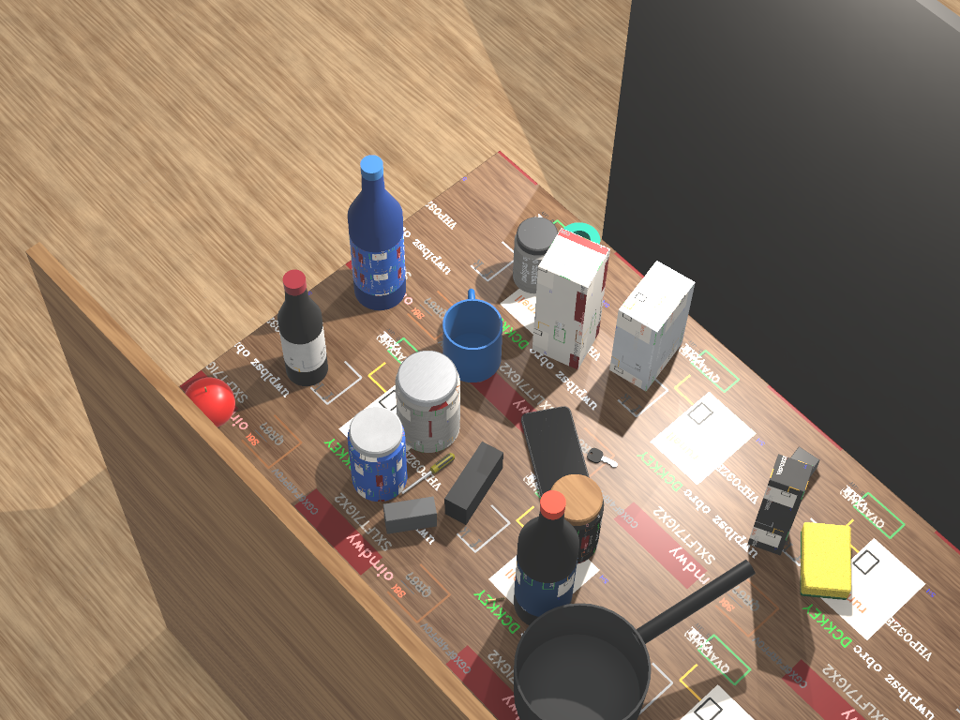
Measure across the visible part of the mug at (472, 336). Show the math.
True size ≈ 13.1 cm
Edge pixels: (472, 289), (472, 382)
Size in pixels = 382 - 289 = 93 px
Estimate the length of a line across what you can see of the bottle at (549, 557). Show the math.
True size ≈ 7.3 cm
Edge pixels: (516, 555), (576, 560)
Size in pixels = √((576 - 516)² + (560 - 555)²) = 60 px
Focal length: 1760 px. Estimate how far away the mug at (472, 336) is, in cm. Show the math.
Distance from the camera = focal length × true size / size in pixels = 1760 × 13.1 / 93 = 247.9 cm
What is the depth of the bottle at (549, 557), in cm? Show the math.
Distance from the camera = focal length × true size / size in pixels = 1760 × 7.3 / 60 = 214.1 cm
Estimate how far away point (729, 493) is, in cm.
240.3
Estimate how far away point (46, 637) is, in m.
3.020
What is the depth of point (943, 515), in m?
2.915
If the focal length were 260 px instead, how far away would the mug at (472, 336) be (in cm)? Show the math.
Distance from the camera = focal length × true size / size in pixels = 260 × 13.1 / 93 = 36.6 cm
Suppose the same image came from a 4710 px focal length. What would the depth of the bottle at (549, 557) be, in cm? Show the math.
Distance from the camera = focal length × true size / size in pixels = 4710 × 7.3 / 60 = 573.0 cm
